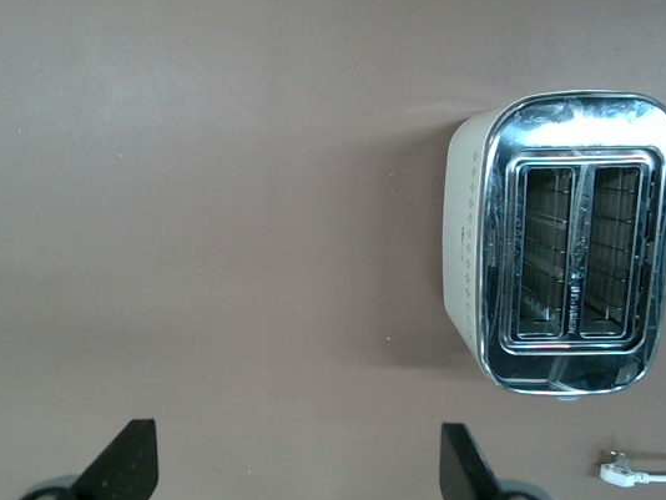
Compute the depth of pixel column 104, row 136 in camera coordinates. I need it in centimetres. Answer in JSON.
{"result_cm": 55.9}

Quick sanity check: pixel column 338, row 286 more than 83 centimetres out from the camera? Answer in JSON.
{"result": false}

How far away from the viewer does pixel column 183, row 233 sit in centimetres? Answer in JSON.
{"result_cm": 57.6}

Would you say pixel column 415, row 489 sits under 130 centimetres away from the camera? Answer in JSON.
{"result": true}

How far away from the viewer does pixel column 190, row 198 sit in centimetres? Answer in JSON.
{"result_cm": 56.9}

From where this photo was taken, how far away is pixel column 97, row 168 in centimetres? Answer in JSON.
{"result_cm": 56.5}

